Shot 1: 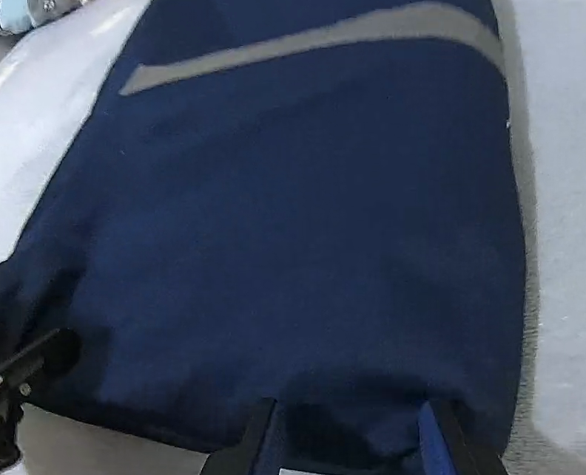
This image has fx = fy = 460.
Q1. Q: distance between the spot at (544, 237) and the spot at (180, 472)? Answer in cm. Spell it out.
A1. Seventeen centimetres.

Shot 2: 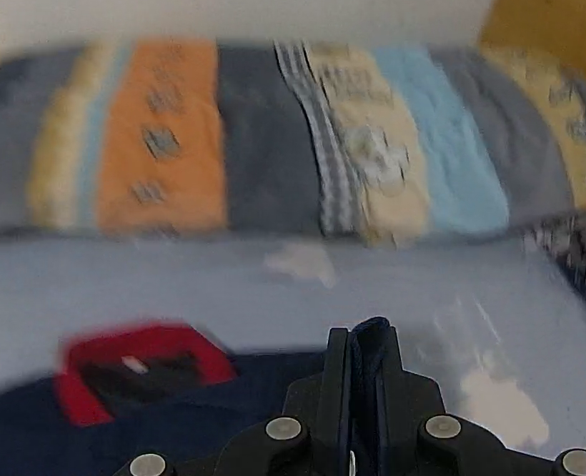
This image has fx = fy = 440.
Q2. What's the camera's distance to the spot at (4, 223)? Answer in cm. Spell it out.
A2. Forty-eight centimetres.

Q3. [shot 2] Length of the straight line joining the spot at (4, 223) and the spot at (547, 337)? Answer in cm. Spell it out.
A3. Seventy-five centimetres.

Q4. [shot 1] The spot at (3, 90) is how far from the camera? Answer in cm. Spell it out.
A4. Sixty-seven centimetres.

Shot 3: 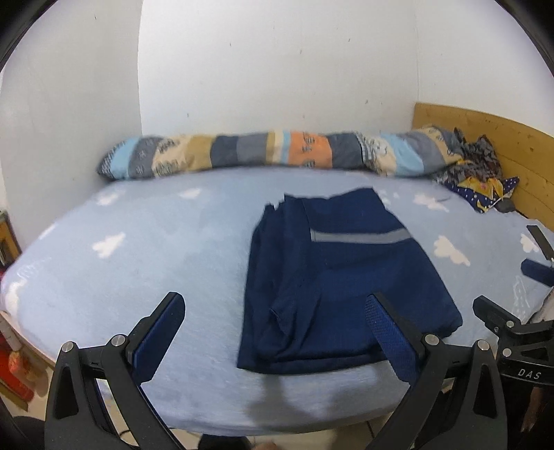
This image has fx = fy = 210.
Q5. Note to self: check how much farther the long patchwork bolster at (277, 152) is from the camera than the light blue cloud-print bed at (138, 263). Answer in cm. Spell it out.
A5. Forty-eight centimetres.

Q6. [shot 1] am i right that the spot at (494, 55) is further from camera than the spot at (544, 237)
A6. Yep.

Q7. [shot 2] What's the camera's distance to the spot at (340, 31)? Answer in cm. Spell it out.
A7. One hundred three centimetres.

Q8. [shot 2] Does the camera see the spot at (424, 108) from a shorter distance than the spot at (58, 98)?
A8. Nope.

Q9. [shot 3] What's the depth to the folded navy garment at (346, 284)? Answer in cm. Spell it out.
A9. Twenty-four centimetres.

